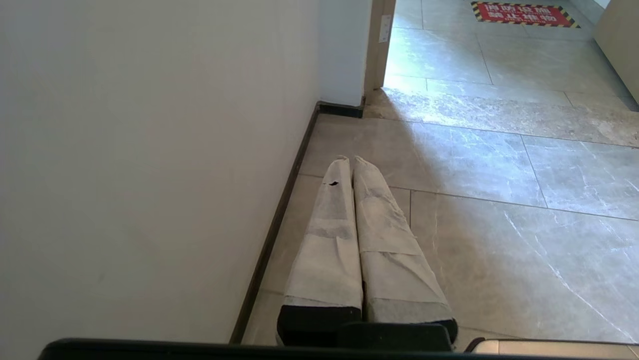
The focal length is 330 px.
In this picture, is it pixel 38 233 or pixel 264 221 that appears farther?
pixel 264 221

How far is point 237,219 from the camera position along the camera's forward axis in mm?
620

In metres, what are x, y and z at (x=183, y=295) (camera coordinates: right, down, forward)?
(-0.190, 0.155, 0.457)

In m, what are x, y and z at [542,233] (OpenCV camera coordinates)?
(0.624, 0.134, 0.899)

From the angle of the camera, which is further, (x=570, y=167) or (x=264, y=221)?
(x=570, y=167)

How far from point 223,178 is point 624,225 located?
1099 mm

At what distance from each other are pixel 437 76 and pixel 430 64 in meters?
0.12

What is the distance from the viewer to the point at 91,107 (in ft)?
0.87

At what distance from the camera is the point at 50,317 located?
255 mm

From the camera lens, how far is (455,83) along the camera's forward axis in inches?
58.10

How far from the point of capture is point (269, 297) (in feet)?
2.54

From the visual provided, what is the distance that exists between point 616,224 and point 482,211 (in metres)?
0.37

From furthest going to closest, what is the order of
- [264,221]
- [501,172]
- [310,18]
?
[501,172] > [310,18] > [264,221]

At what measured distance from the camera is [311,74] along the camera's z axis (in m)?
1.08

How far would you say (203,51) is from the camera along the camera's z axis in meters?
0.42

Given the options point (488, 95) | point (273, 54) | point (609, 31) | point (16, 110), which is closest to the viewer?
point (16, 110)

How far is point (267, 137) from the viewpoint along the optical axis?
2.391ft

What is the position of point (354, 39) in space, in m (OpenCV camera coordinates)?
(0.121, -0.492, 1.093)

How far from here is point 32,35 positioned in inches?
8.43

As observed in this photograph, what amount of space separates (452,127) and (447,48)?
29.35 inches

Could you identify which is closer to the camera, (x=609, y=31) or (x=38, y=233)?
(x=38, y=233)

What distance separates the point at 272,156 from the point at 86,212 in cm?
52.6

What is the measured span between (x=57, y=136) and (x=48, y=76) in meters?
0.04
